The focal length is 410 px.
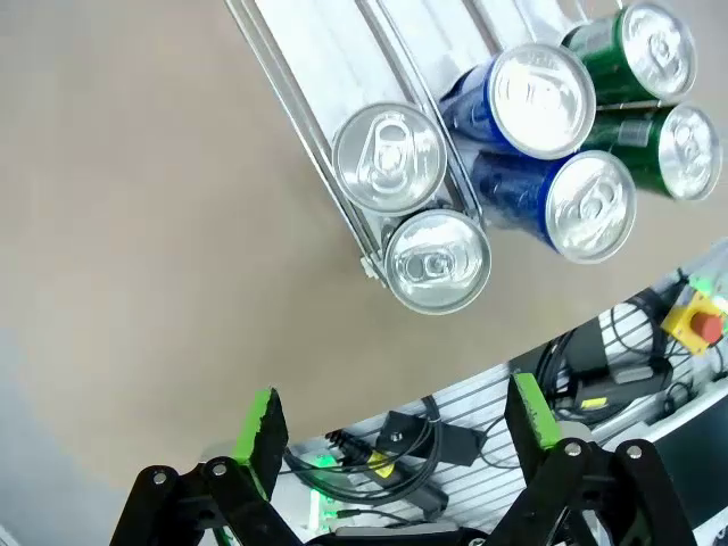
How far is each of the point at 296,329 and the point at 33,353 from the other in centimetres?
32.7

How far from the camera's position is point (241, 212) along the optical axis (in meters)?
0.312

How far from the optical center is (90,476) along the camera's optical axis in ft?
1.376

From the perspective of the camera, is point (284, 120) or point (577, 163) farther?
point (284, 120)

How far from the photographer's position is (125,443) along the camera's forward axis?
396 millimetres

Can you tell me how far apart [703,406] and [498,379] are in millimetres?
387

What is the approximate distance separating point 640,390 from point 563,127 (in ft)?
1.639

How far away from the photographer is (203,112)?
282 millimetres

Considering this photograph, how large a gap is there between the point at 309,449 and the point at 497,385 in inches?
11.20

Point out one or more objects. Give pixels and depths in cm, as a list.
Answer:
- emergency-stop box (696, 324): 42.5 cm

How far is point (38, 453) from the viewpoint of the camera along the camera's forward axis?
16.02 inches

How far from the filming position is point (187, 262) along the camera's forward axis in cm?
32.5

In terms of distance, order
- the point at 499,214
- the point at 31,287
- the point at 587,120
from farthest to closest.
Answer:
the point at 31,287 > the point at 499,214 > the point at 587,120

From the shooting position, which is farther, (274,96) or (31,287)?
(31,287)

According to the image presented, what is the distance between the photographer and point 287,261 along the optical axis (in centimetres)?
32.6

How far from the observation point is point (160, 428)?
15.24 inches

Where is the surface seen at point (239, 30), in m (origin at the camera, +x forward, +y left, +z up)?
(0.260, 0.101, 0.201)

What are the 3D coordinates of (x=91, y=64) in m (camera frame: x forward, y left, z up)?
(0.259, 0.244, 0.199)
